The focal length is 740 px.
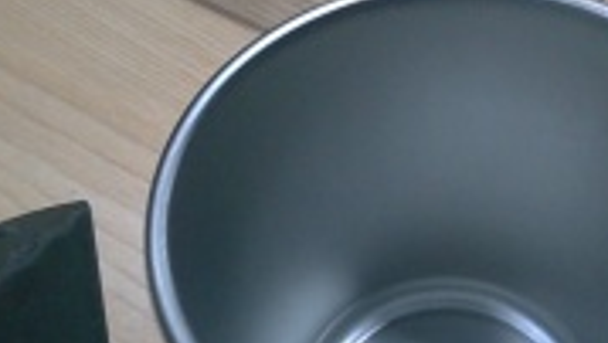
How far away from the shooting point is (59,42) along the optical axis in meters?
0.28

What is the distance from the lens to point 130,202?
0.769ft

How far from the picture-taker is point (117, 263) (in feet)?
0.72

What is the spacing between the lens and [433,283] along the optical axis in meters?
0.15

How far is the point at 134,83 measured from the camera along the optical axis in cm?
26.6

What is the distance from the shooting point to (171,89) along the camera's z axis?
26.1 cm
